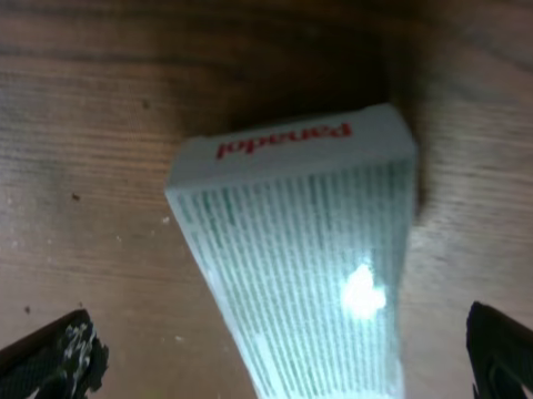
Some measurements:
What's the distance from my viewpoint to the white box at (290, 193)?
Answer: About 72 millimetres from the camera.
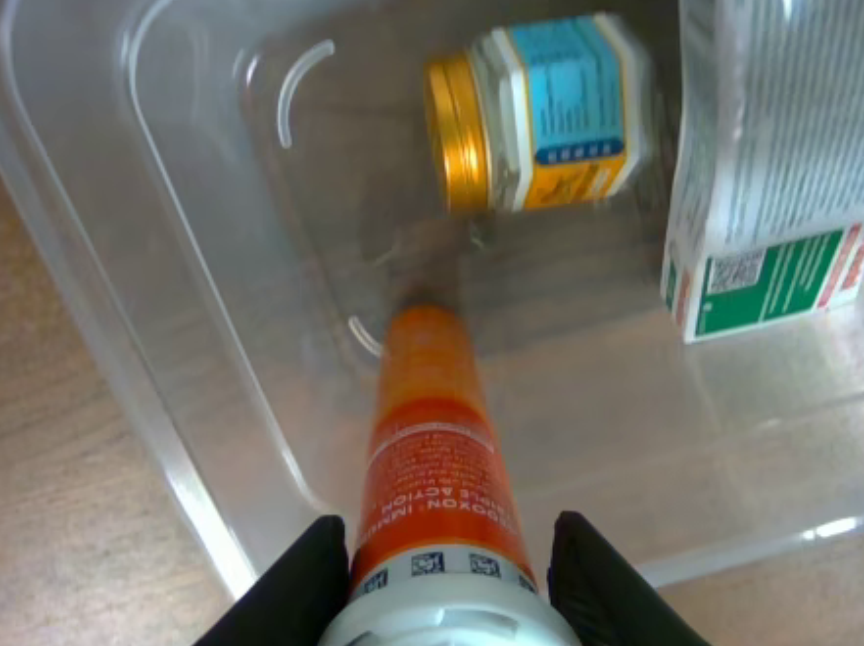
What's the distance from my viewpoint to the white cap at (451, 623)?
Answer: About 72 millimetres from the camera.
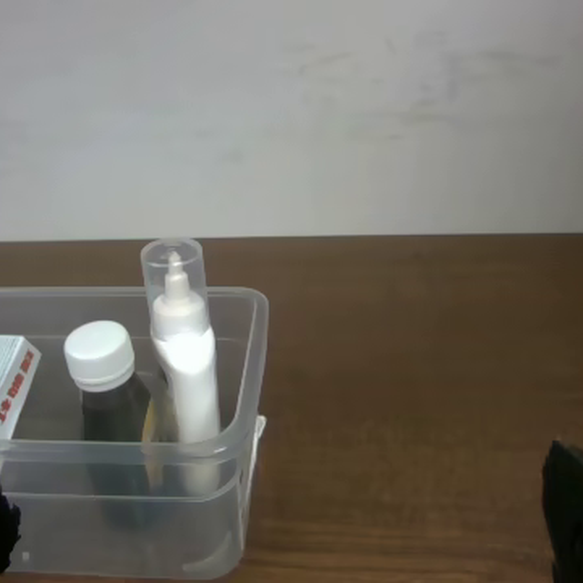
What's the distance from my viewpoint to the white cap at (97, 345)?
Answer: About 243 millimetres from the camera.
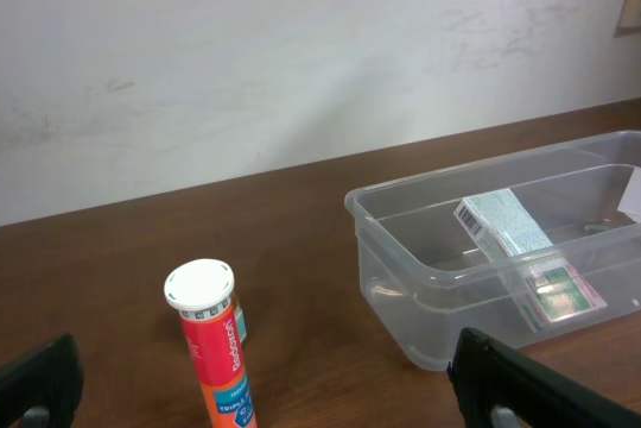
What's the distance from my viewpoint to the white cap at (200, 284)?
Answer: About 182 millimetres from the camera.
